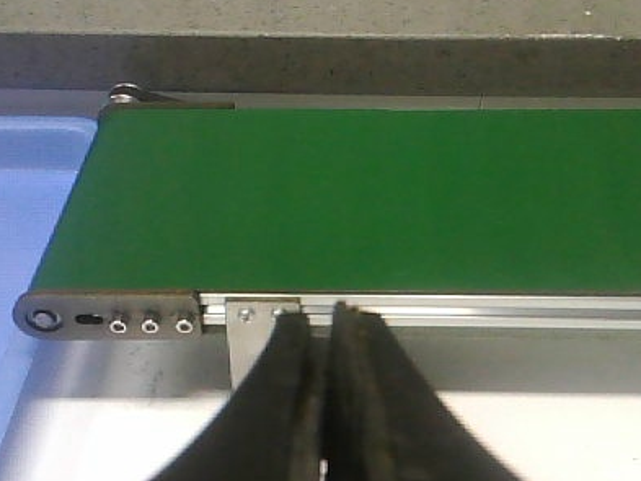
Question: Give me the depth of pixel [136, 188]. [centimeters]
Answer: 41.2

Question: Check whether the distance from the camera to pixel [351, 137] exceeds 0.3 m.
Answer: Yes

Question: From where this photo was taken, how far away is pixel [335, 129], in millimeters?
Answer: 448

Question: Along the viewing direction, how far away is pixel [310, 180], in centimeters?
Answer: 41.4

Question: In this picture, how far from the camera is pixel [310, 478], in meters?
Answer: 0.087

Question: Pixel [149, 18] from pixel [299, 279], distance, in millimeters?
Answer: 231

